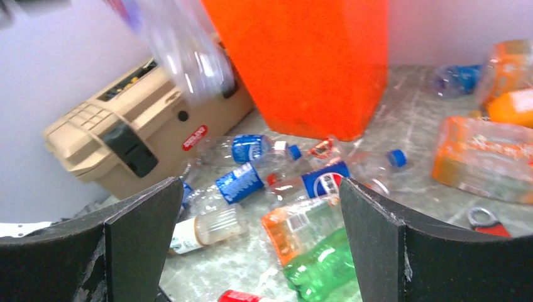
Q: For this image, determine the depth of the green bottle.
A: 331 millimeters
Q: Does the green bottle appear on the left or right relative to the tool tip?
A: Right
